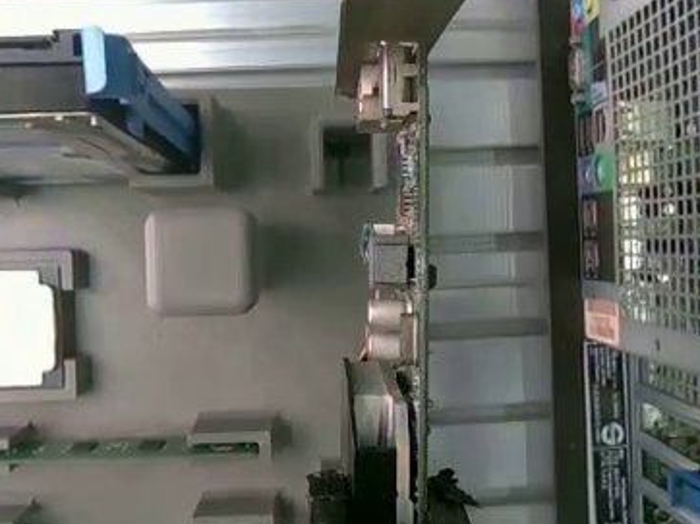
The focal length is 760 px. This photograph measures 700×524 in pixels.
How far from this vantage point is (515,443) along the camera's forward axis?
0.356 meters

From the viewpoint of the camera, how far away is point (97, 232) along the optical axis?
341 mm

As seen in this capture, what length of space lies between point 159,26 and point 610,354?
0.252m

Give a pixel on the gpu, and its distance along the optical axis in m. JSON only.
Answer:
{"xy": [403, 277], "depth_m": 0.146}

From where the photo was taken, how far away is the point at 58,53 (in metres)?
0.193

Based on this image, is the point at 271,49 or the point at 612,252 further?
the point at 271,49

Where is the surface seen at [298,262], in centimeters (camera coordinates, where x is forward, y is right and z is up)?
(34.7, -2.3, 0.0)

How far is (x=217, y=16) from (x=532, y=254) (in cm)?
18.2

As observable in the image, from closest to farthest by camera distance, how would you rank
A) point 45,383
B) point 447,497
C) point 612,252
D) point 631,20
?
point 447,497 → point 631,20 → point 612,252 → point 45,383

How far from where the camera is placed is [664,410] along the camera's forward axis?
0.960ft

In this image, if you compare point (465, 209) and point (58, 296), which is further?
point (465, 209)

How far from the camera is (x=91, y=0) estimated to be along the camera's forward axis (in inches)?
13.69

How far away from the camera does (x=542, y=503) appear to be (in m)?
0.356

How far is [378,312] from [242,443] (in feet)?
0.638

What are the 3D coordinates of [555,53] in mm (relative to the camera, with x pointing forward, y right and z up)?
(335, 91, 92)

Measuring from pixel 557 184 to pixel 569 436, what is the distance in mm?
113

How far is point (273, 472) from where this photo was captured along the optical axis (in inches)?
13.64

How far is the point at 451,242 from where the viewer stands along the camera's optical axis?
355 mm
